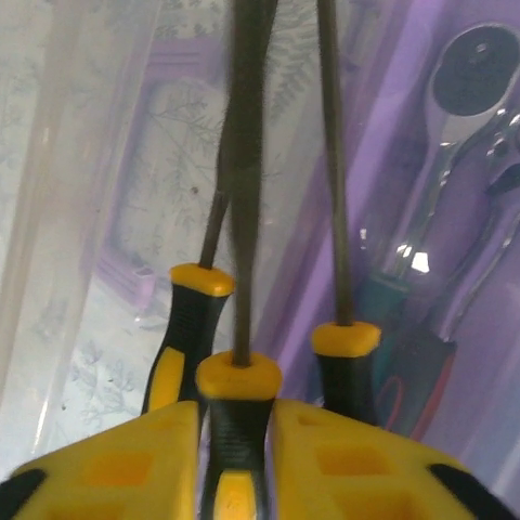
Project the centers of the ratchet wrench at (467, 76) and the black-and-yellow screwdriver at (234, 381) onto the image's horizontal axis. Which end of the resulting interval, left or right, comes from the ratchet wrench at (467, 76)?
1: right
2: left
1
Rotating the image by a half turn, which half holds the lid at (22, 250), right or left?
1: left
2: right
2
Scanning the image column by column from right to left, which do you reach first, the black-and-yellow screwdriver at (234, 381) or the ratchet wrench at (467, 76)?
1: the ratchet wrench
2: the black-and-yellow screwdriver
1
